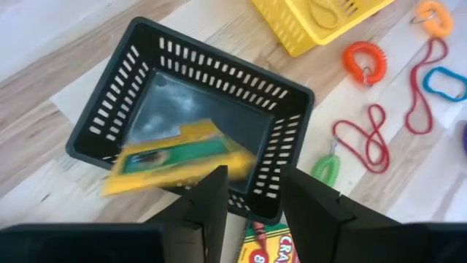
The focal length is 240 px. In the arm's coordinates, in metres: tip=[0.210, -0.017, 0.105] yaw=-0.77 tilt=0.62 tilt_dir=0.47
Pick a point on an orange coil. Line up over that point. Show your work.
Orange coil: pixel (362, 47)
Spot straight below the gripper: (218, 182)
Offset right in the picture ≈ 0.166 m
Offset up in the picture ≈ 0.156 m
Picture right, in the arm's axes = (cos(yaw), sin(yaw)) = (cos(-0.77), sin(-0.77)) = (0.718, -0.696)
Picture up, in the arm's axes = (-sin(yaw), cos(yaw)) = (0.696, 0.718)
Move = offset right × picture right + offset up × picture up = 0.166 × (0.718, -0.696) + 0.156 × (0.696, 0.718) = (0.228, -0.004) m
New position = tip + move = (0.210, -0.017) + (0.228, -0.004) = (0.438, -0.021) m
Distance to move = √(0.228² + (-0.004)²) = 0.228 m
Lined up before the move (within 0.02 m)? 0.228 ≥ 0.02, so no
